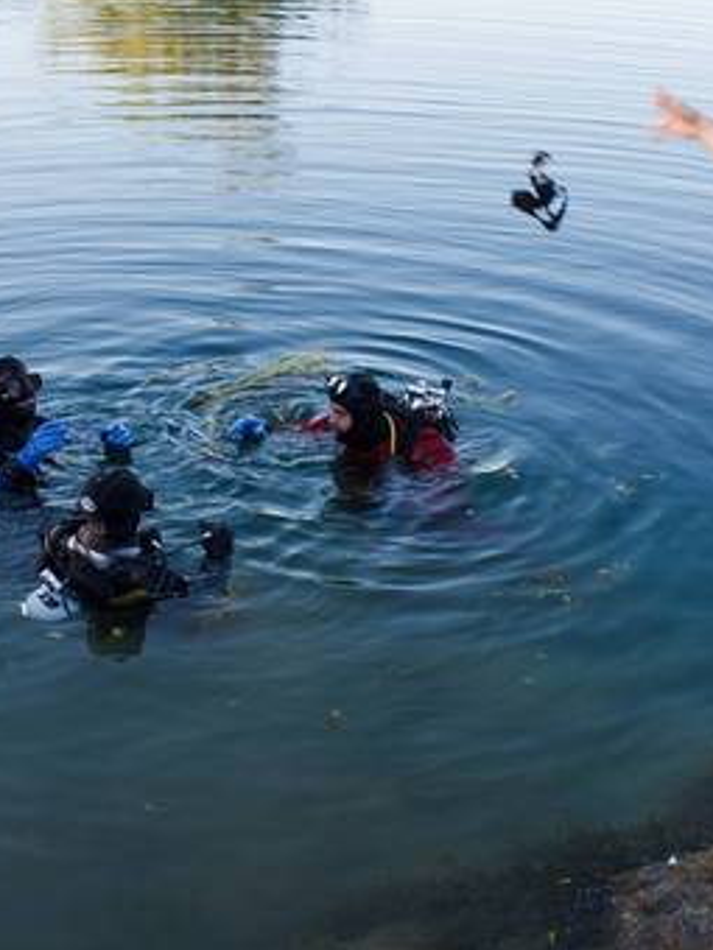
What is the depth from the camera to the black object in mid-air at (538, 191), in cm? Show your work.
Edge pixels: (550, 153), (518, 211)
Actual size parallel to the image plane ≈ 32.3 cm
Apparent size = √((550 − 518)² + (211 − 153)²) = 66 px
Focal length ≈ 1400 px
Depth = focal length × actual size ÷ apparent size = 1400 × 32.3 ÷ 66 = 685.2 cm
